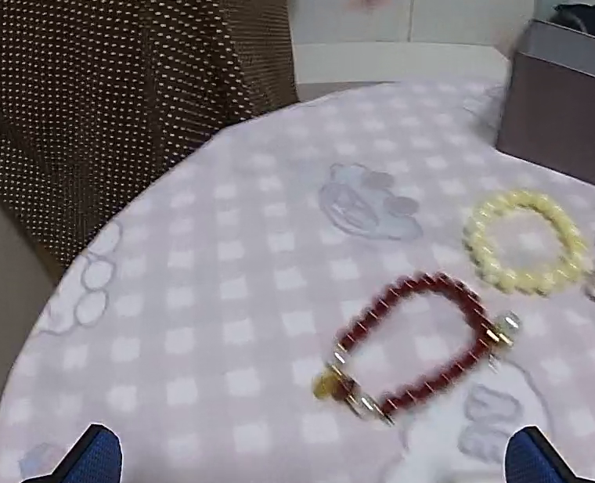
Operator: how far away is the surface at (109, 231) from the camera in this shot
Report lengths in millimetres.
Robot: 244
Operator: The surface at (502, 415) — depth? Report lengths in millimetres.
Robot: 154
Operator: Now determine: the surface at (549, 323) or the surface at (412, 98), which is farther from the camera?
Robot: surface at (412, 98)
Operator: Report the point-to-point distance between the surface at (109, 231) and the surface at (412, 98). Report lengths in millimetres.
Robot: 224
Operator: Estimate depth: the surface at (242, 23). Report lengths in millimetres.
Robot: 657
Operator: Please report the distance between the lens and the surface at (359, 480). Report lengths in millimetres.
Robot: 142
